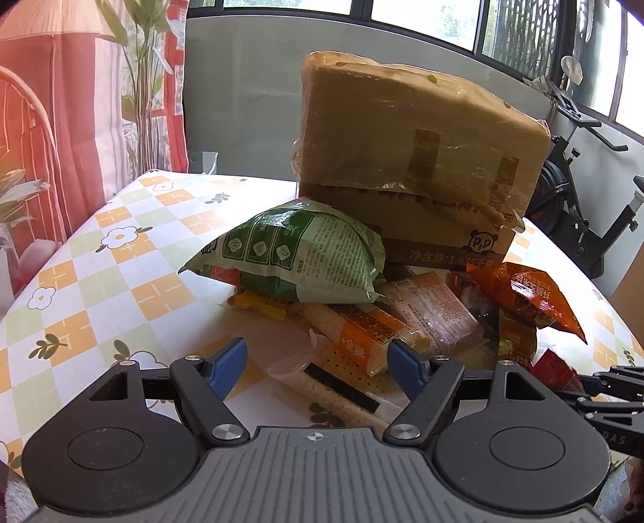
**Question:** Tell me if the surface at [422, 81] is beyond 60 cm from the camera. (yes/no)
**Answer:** No.

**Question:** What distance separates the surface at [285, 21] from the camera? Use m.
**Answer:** The camera is 1.033 m from the surface at [285, 21].

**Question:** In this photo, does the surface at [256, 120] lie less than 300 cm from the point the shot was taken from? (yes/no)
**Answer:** Yes.

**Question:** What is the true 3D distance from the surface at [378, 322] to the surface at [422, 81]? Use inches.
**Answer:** Estimated: 8.8 in.

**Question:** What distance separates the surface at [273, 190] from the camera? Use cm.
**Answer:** The surface at [273, 190] sits about 50.7 cm away.

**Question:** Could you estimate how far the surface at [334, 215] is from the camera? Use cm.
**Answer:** Around 25.7 cm.

